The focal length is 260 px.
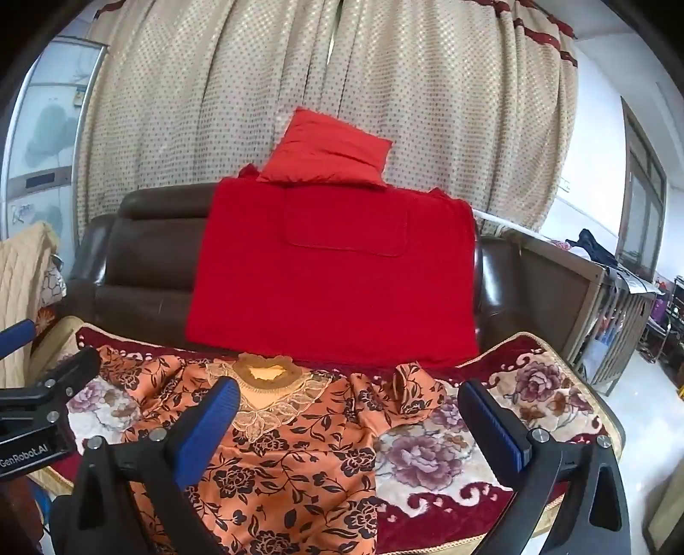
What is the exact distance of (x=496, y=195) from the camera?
3.688ft

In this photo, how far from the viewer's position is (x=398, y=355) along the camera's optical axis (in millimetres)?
754

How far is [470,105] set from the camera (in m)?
0.88

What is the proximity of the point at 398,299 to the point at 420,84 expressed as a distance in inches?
37.88

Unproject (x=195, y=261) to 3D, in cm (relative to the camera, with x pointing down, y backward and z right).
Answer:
(-11.1, -63.8, -41.9)

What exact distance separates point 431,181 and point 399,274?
21.32 inches

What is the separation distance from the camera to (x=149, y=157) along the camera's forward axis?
2.294ft

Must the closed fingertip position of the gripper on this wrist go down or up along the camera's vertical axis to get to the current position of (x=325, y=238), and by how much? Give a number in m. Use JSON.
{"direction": "up", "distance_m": 0.222}

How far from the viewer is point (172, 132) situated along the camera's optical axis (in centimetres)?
68.7

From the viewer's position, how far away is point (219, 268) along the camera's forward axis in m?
0.66

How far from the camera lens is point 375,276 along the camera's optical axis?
0.78m

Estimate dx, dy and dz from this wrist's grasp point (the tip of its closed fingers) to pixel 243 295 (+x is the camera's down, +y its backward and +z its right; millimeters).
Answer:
(-53, -545, -281)

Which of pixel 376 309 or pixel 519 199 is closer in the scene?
pixel 376 309

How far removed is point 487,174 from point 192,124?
130.9 centimetres

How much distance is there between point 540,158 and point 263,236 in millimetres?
1480

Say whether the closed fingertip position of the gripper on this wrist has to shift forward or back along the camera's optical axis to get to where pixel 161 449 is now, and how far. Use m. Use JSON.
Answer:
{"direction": "back", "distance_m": 0.071}

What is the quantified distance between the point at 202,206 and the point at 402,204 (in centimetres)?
64.2

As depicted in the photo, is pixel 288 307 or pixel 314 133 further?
pixel 314 133

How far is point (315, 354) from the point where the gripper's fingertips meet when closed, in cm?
59.0

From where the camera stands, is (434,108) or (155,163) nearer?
(155,163)

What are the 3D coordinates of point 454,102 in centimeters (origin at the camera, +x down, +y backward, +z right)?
(-87.7, -84.5, 47.4)

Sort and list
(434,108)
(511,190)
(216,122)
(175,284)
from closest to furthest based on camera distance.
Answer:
(175,284) < (216,122) < (434,108) < (511,190)

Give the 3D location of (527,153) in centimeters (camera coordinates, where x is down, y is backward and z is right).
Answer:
(-80.3, -101.4, 98.5)

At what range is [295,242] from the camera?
2.432 feet

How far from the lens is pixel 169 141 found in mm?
703

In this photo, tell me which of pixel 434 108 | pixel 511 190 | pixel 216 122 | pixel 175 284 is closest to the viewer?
pixel 175 284

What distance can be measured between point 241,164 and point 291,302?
0.59 m
